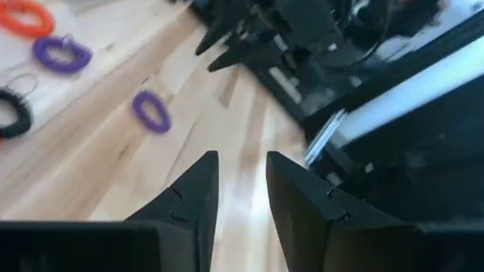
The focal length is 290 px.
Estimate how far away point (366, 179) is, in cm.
78.3
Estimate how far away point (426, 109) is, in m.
2.73
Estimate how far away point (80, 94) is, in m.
0.28
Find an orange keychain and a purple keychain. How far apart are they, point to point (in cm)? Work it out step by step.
Orange keychain: pixel (1, 6), depth: about 26.5 cm
Purple keychain: pixel (46, 42), depth: about 28.1 cm
Gap across the image: about 4.4 cm
Depth gap = 28.1 - 26.5 = 1.6 cm
Straight-line distance = sqrt(gap across the image^2 + depth gap^2) = sqrt(4.4^2 + 1.6^2) = 4.7 cm
